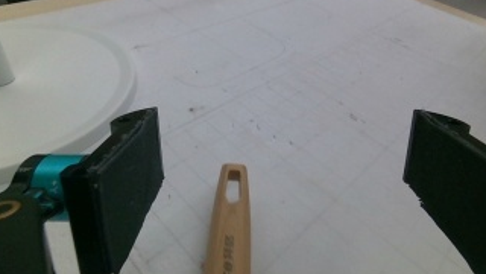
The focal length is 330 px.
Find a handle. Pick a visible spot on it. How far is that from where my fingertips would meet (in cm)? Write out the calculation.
Where the fingertips would meet: pixel (280, 132), depth ≈ 11.4 cm
Handle: pixel (230, 233), depth ≈ 17.7 cm
Forward = object depth − fingertip depth = 17.7 − 11.4 = 6.3 cm
Right of the fingertips ≈ -2.2 cm
Down from the fingertips ≈ 5.8 cm
Distance = √(forward² + right² + down²) = √(6.3² + (-2.2)² + 5.8²) = 8.8 cm
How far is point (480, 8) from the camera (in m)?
2.521
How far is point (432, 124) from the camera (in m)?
0.089
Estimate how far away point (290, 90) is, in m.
0.326
